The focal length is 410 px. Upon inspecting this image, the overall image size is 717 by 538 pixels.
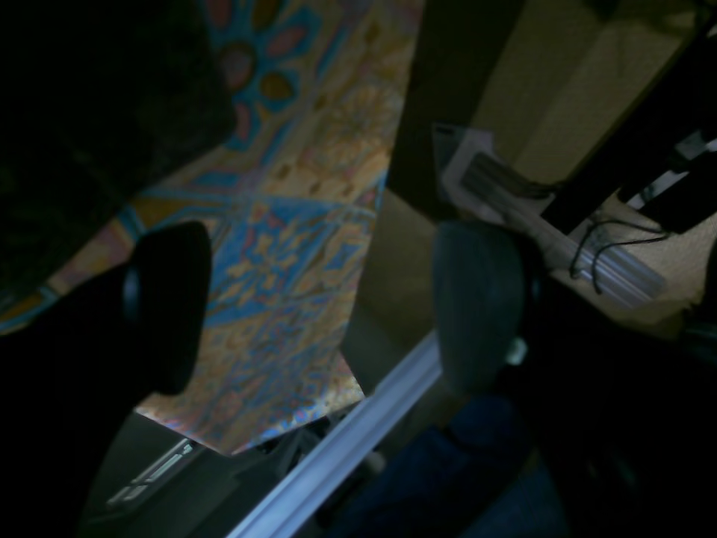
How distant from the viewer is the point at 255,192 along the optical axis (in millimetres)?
169

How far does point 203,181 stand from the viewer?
0.475ft

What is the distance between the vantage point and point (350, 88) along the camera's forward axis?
16.4cm

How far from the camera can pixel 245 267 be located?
7.99 inches

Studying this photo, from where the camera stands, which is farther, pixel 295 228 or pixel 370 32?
pixel 295 228

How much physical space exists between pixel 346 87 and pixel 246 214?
0.067m

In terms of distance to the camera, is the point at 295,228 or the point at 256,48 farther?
the point at 295,228

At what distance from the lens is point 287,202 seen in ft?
0.622

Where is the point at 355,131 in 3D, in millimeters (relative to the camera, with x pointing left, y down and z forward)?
(2, -62, 184)

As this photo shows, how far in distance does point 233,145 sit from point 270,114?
1.8 cm

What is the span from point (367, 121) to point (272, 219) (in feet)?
0.206

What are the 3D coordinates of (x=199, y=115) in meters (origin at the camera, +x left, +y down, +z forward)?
(0.050, -0.048, 0.125)

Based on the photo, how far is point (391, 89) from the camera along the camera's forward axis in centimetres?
18.0

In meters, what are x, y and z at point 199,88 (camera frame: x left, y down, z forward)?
(0.048, -0.054, 0.118)

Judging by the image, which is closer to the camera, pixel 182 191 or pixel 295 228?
pixel 182 191

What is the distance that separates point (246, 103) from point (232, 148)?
0.017 metres

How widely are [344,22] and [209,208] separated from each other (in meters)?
0.083

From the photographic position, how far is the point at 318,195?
202mm

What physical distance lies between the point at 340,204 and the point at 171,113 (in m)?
0.113

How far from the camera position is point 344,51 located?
0.148 m

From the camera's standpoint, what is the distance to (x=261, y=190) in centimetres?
17.2
